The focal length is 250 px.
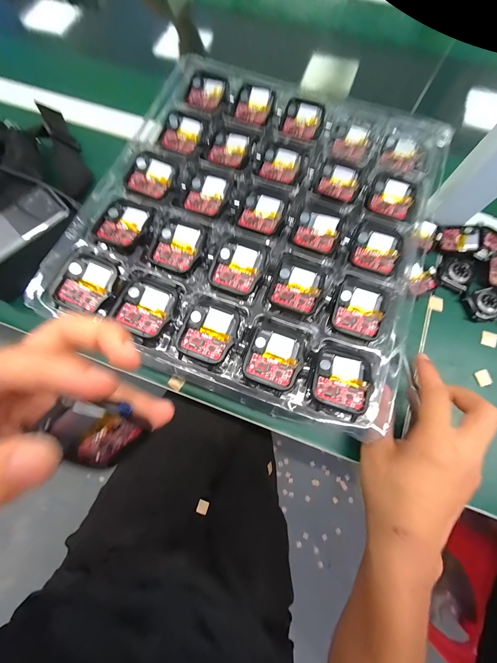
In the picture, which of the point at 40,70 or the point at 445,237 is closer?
the point at 445,237

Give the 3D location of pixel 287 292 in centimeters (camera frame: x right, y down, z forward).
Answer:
(2.9, -2.9, 18.8)

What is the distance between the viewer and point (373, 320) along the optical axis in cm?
18.4

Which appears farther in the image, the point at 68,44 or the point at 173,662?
the point at 68,44

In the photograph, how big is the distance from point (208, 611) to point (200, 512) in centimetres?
10.4

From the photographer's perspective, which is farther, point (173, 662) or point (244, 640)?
point (244, 640)

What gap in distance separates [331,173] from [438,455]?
0.805 feet

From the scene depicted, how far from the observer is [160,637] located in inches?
9.72

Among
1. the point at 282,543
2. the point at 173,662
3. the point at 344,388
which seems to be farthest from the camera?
the point at 282,543

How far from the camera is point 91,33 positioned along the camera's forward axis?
103.1cm

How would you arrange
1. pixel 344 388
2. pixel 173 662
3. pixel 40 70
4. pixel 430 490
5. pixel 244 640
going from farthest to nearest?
pixel 40 70 → pixel 244 640 → pixel 173 662 → pixel 430 490 → pixel 344 388

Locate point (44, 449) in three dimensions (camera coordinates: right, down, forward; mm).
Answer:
(-81, 47, 100)

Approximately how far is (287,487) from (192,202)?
941 millimetres

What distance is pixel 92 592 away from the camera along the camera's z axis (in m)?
0.289

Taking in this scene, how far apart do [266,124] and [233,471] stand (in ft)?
1.510

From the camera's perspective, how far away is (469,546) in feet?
1.887

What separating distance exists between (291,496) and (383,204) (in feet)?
3.087

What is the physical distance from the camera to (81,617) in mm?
272

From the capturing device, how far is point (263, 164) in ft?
0.734

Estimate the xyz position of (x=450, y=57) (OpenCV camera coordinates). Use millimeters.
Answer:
(390, -526, 484)

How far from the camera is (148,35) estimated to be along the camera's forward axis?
1.282 meters

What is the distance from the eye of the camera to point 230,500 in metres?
0.383

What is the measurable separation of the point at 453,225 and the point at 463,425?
0.785 feet
